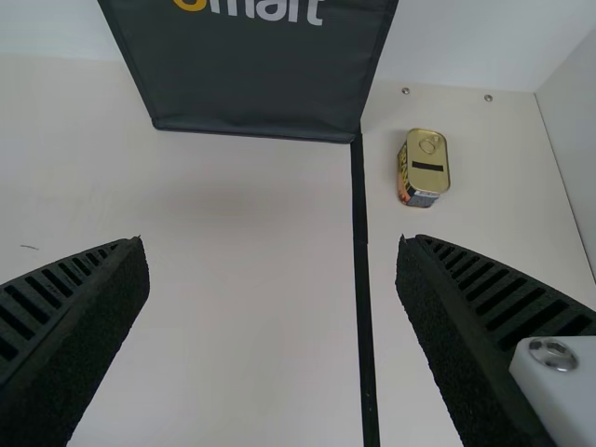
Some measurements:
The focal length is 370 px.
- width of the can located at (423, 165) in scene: 6.5 centimeters
